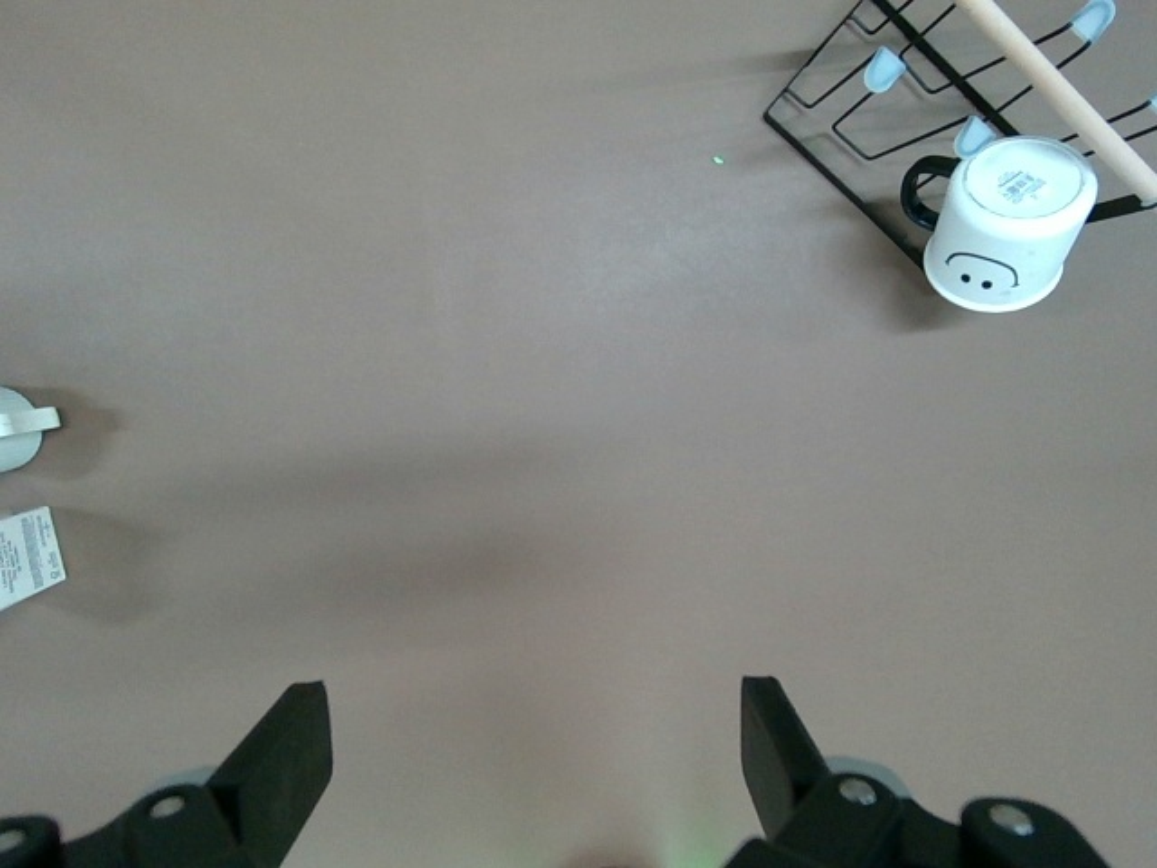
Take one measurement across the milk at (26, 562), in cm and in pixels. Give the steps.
Physical size ≈ 7.4 cm
Edges: (14, 515), (34, 594)
Size in the image = √((34 − 14)² + (594 − 515)²) = 81 px
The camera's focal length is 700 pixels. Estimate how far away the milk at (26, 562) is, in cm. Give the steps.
Distance from the camera = focal length × physical size / size in the image = 700 × 7.4 / 81 = 64.0 cm
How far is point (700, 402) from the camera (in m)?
0.623
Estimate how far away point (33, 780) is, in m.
0.676
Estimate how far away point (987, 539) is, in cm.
64.3
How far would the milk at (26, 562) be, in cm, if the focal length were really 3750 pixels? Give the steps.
Distance from the camera = focal length × physical size / size in the image = 3750 × 7.4 / 81 = 342.6 cm
